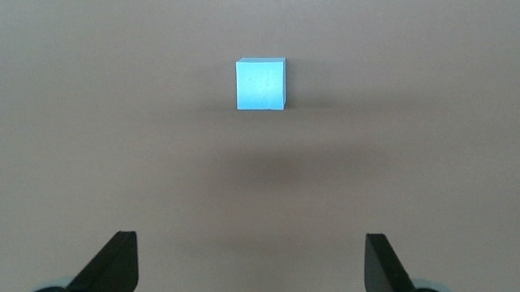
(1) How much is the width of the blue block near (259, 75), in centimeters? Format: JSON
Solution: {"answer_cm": 6.1}
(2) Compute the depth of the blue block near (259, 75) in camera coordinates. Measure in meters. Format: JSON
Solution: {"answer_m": 0.479}
